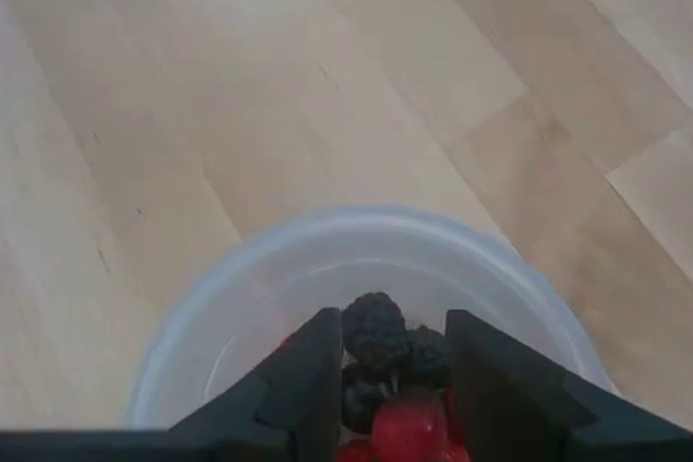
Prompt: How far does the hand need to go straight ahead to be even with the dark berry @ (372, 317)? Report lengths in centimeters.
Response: About 4.5 cm.

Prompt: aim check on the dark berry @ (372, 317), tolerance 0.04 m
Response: Yes.

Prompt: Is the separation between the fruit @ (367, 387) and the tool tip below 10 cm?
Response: Yes.

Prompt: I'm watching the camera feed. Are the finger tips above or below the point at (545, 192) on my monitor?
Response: The finger tips appear below the point at (545, 192) in the camera image.

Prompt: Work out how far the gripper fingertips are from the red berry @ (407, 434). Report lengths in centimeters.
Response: Estimated at 4.3 cm.

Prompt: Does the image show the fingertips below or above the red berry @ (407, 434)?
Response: In the image, the fingertips are above the red berry @ (407, 434).

